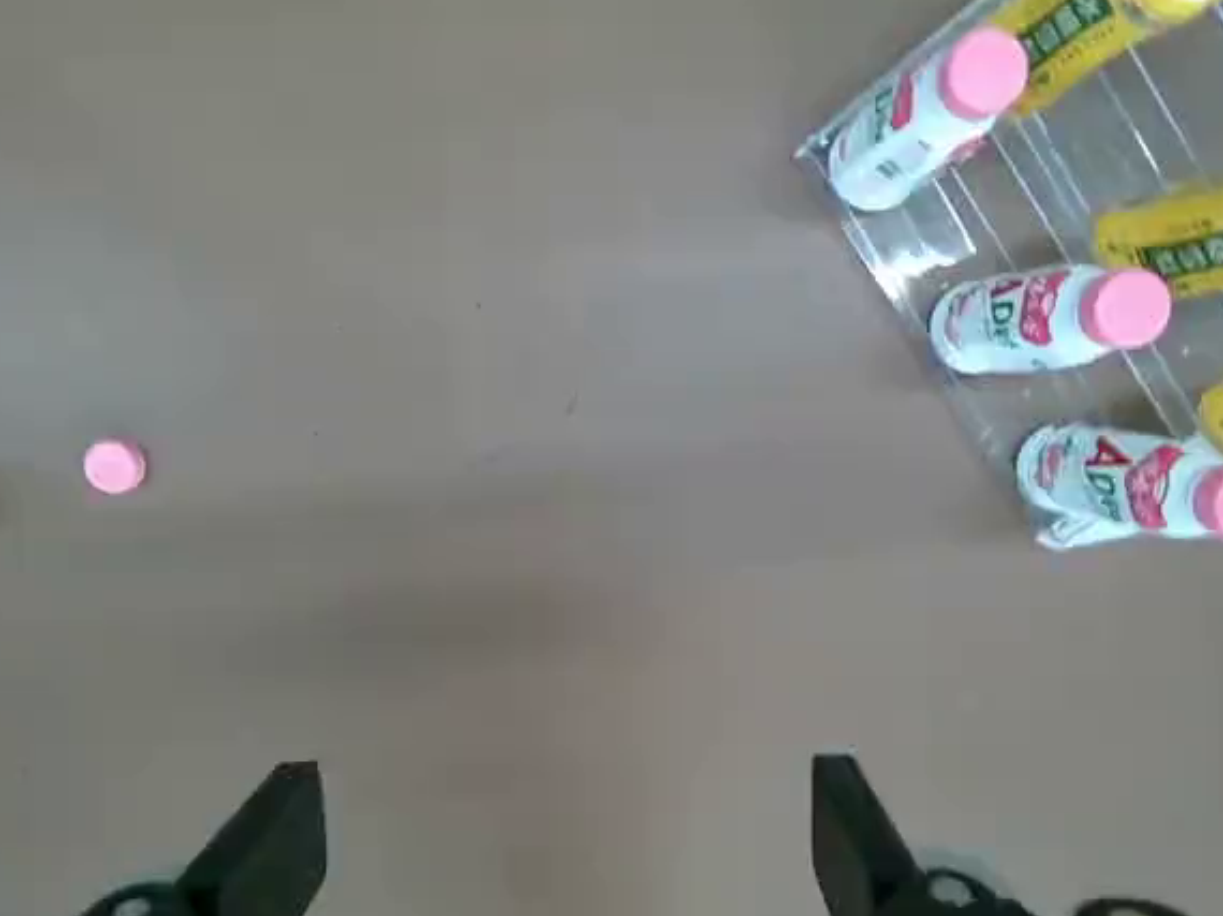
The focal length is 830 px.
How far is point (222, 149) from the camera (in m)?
0.595
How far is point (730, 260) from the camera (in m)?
0.606
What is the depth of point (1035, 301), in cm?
46.5
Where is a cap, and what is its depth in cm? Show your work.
Pixel: (112, 466)
Edges: (82, 466), (146, 466)
Size in the image = 146 − 82 = 64 px
Actual size ≈ 4.9 cm
Distance from the camera = focal length × actual size ÷ size in the image = 830 × 4.9 ÷ 64 = 63.5 cm
